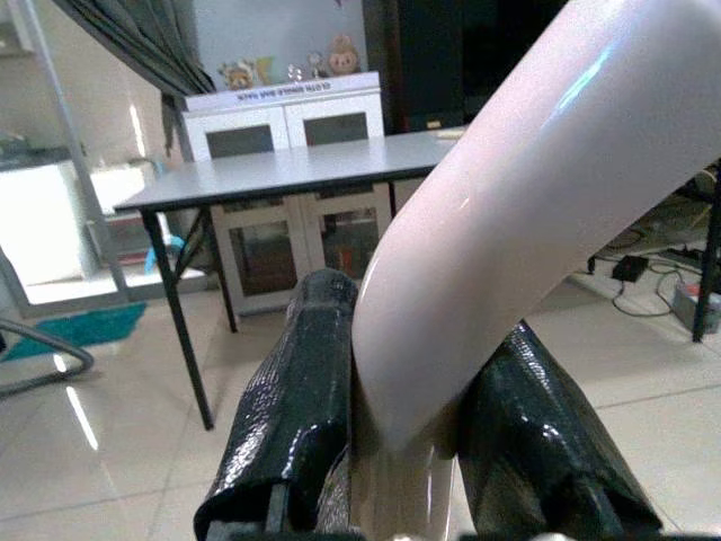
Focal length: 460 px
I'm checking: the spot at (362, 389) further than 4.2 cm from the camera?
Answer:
yes
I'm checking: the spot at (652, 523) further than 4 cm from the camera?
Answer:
yes
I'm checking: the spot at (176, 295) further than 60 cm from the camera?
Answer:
yes
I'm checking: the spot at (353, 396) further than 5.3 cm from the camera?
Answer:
yes
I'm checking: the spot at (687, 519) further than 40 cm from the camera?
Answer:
yes
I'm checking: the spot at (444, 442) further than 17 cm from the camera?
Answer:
no
